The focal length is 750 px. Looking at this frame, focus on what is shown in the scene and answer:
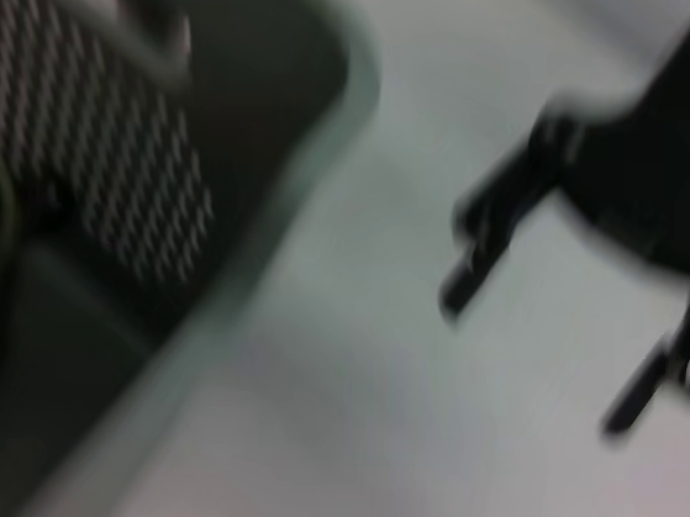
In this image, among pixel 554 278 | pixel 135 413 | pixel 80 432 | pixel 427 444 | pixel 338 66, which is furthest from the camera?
pixel 554 278

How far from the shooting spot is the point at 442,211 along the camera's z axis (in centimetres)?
53.1

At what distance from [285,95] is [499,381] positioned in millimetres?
263

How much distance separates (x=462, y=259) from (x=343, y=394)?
0.150 metres

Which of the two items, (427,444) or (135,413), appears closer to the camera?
(135,413)

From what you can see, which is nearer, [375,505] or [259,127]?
[259,127]

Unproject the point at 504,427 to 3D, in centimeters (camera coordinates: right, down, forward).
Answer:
(9.2, 9.8, 43.6)

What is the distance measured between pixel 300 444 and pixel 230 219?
0.440ft

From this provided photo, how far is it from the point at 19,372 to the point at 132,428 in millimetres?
190

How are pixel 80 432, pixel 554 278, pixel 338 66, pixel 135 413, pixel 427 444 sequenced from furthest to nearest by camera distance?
pixel 554 278, pixel 427 444, pixel 80 432, pixel 338 66, pixel 135 413

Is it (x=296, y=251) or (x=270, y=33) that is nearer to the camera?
(x=270, y=33)

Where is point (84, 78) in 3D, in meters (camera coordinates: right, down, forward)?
(-0.104, -0.072, 0.304)

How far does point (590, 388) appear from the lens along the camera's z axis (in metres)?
0.486

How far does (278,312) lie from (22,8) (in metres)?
0.198

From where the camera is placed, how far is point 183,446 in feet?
1.146

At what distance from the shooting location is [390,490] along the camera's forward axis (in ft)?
1.248

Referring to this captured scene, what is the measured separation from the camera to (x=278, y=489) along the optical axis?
35.6cm

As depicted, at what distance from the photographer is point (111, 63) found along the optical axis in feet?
0.965

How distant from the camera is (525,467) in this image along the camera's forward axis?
0.425m

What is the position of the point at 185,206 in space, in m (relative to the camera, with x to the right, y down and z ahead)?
(-0.066, -0.022, 0.312)

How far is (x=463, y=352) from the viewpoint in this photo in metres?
0.458

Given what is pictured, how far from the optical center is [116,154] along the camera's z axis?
31.8 cm

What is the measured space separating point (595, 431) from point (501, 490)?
91 millimetres
